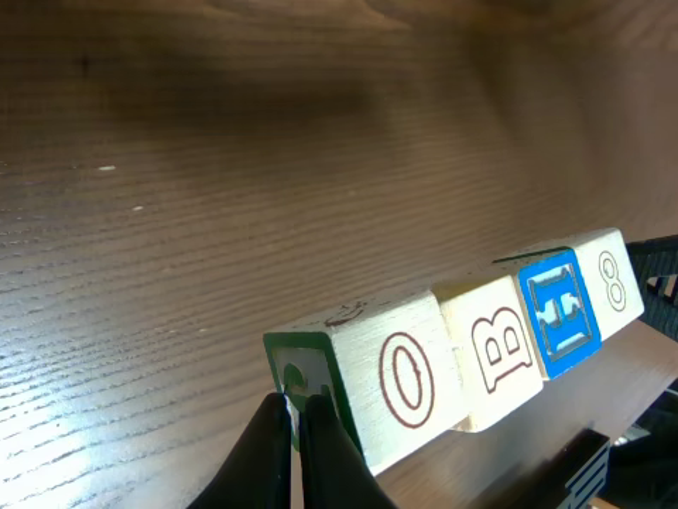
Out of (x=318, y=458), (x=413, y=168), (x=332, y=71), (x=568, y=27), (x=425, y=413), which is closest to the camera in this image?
(x=318, y=458)

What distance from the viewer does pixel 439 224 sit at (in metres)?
0.291

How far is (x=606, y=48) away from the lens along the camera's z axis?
0.402m

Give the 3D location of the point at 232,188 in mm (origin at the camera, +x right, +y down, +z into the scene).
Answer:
(-45, -28, 191)

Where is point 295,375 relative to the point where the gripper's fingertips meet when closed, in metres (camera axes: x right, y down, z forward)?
(0.000, -0.007, 0.007)

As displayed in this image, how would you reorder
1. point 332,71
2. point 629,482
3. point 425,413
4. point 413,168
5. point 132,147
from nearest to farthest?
point 425,413
point 132,147
point 332,71
point 413,168
point 629,482

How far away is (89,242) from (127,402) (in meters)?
0.066

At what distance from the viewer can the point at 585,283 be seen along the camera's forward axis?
144 millimetres

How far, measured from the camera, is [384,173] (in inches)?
9.86

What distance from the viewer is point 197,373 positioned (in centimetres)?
19.4

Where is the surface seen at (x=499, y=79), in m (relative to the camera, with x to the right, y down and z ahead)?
(0.103, -0.113, 0.307)

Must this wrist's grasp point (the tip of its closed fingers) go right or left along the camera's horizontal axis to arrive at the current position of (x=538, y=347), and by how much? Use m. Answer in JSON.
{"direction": "right", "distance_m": 0.062}

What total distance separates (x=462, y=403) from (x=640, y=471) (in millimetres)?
1838

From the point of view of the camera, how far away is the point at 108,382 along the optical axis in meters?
0.168

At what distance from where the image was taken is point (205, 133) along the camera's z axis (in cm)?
17.9

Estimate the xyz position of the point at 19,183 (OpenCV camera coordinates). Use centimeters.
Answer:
(-10.4, -2.3, 13.9)

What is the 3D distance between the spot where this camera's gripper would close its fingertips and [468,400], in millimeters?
41

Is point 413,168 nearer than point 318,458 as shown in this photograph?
No

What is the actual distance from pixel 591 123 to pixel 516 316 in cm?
35.3

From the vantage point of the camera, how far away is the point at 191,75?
6.76 inches

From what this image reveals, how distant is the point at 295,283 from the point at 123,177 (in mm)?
94

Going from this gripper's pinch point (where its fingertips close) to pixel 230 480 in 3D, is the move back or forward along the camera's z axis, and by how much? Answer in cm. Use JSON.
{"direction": "back", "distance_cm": 3.5}

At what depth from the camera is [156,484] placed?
0.189 m

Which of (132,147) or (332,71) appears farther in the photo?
(332,71)

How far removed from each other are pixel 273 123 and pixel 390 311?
0.129m

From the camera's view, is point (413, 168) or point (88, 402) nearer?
point (88, 402)

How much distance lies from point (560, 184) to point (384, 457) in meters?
0.356
